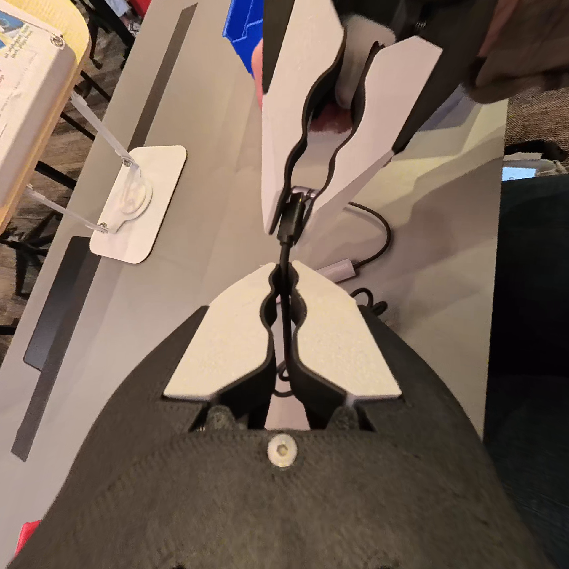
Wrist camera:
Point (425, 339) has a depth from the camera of 228 mm.
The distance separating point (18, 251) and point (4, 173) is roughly 1938 mm.
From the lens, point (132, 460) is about 51 mm away.
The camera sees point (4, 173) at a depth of 253 mm.
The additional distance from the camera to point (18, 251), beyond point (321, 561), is 1516 mm.
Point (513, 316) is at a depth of 269 mm.
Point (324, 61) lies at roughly 104 mm from the camera.
